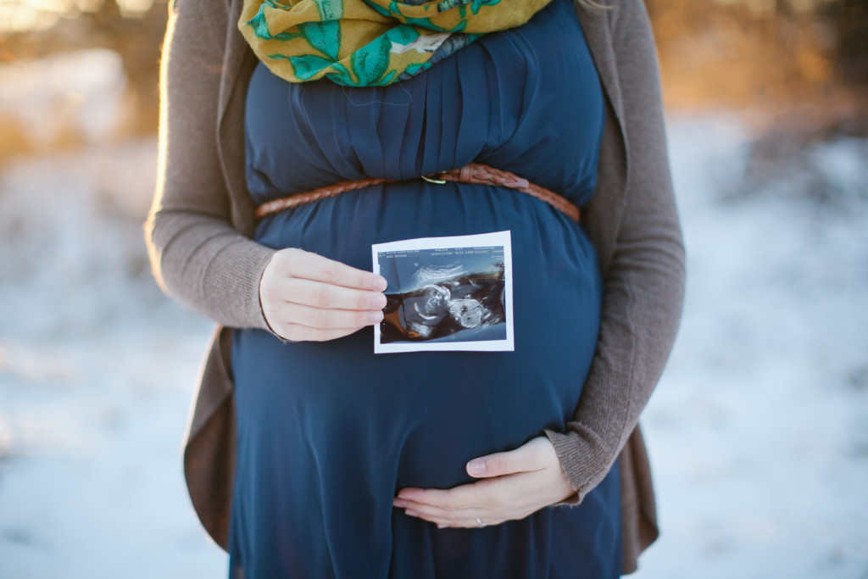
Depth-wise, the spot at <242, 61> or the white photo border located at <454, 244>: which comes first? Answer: the white photo border located at <454, 244>
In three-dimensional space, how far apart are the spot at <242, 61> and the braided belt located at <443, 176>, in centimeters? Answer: around 24.7 centimeters
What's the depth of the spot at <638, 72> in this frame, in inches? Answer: around 24.6 inches
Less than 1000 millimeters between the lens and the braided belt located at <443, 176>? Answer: yes
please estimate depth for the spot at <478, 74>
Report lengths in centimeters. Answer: around 52.3 centimeters
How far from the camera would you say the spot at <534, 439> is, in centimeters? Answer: around 52.4 centimeters
